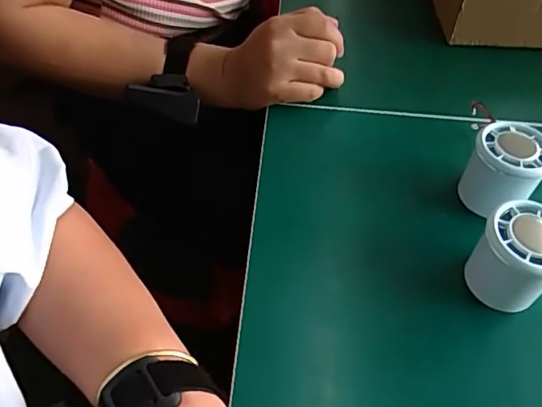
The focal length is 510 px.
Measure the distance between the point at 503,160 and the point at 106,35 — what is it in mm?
390

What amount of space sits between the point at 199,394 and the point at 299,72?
0.299m

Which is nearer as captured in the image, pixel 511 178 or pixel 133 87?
pixel 511 178

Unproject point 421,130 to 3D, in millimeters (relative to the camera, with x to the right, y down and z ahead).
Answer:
(139, -68, 466)

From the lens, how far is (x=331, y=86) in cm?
47.8

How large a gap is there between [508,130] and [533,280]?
0.418 feet

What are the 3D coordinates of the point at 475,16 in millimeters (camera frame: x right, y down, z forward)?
(218, -199, 536)

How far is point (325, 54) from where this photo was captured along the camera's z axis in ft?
1.533

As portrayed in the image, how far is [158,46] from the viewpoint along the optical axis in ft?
1.768

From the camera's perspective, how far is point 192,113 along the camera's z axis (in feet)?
1.538

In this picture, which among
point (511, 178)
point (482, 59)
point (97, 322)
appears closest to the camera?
point (97, 322)

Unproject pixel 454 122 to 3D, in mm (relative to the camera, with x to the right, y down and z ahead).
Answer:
(171, -75, 470)

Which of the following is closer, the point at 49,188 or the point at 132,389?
the point at 132,389

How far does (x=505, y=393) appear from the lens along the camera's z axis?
0.315 metres

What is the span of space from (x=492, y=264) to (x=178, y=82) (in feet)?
1.043

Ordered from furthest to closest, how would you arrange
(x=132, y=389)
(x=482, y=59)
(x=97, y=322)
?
(x=482, y=59), (x=97, y=322), (x=132, y=389)

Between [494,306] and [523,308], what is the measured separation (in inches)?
0.76

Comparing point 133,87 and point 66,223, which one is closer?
point 66,223

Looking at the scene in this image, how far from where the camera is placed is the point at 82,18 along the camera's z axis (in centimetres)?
50.9

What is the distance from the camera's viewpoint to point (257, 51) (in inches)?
18.07

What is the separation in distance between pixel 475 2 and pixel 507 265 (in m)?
0.328

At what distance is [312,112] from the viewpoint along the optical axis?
19.03 inches

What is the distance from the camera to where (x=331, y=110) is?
485 millimetres
